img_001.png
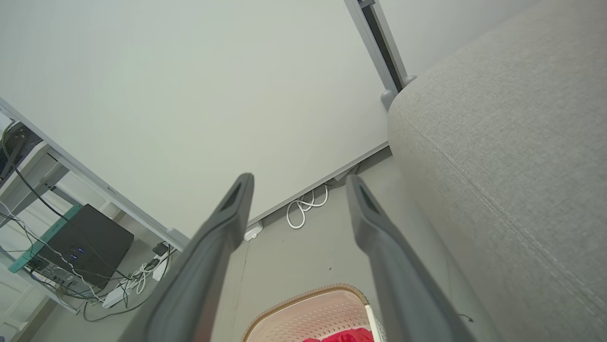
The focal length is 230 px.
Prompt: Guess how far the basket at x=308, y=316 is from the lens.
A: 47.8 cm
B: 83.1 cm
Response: A

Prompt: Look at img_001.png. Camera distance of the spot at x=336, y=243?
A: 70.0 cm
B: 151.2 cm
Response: A

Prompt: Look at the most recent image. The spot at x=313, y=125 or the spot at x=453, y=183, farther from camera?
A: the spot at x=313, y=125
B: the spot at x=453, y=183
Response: A

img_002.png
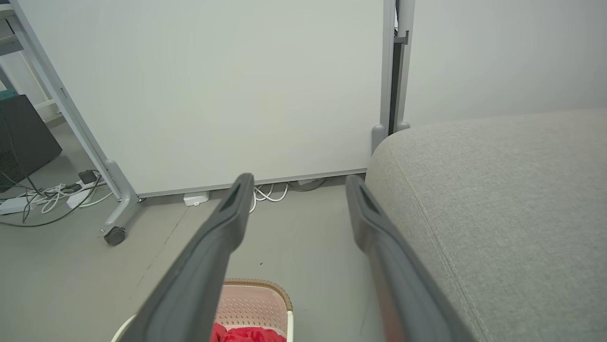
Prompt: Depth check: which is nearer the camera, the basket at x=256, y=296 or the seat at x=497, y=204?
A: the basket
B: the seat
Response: B

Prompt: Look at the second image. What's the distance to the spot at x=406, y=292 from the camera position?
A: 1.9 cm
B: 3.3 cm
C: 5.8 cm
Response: C

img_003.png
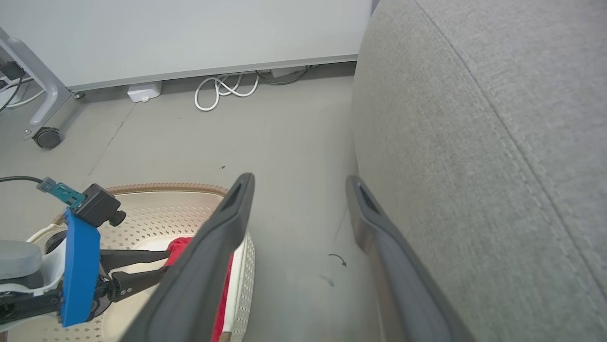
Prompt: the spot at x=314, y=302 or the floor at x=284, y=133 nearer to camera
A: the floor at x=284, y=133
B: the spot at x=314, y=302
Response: B

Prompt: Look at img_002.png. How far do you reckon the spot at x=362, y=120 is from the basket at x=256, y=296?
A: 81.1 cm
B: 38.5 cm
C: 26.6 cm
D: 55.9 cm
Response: D

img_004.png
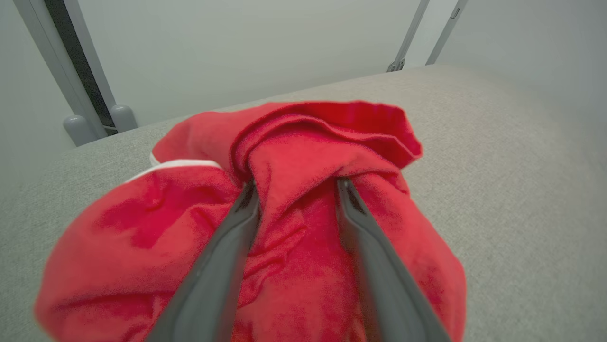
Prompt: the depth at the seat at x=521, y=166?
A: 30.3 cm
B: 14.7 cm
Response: A

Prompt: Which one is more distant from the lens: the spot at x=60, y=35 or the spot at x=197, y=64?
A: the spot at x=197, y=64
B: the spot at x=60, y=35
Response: A

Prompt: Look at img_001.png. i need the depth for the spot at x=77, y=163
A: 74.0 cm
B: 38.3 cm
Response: A

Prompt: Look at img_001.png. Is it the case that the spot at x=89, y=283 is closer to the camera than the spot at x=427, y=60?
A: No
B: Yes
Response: A

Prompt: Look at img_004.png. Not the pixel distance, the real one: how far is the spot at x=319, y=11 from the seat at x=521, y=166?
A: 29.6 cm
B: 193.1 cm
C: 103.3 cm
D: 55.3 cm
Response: D

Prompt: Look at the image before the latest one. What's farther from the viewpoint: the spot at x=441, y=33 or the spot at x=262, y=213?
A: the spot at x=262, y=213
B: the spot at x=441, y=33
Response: A

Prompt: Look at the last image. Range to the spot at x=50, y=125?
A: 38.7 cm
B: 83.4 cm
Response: A

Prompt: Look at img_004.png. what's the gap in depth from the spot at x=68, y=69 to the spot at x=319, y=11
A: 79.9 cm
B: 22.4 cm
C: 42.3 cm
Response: B

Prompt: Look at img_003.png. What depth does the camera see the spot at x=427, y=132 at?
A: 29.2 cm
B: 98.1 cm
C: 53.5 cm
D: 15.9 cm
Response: D

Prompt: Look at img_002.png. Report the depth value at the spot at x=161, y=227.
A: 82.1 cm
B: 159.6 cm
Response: A

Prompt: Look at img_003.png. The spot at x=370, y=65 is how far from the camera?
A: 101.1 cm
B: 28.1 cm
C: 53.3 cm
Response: B

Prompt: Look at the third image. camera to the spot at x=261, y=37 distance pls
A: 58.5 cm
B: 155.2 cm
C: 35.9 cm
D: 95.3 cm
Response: A

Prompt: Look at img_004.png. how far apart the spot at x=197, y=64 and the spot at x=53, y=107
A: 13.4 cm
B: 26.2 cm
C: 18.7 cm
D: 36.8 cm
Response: B

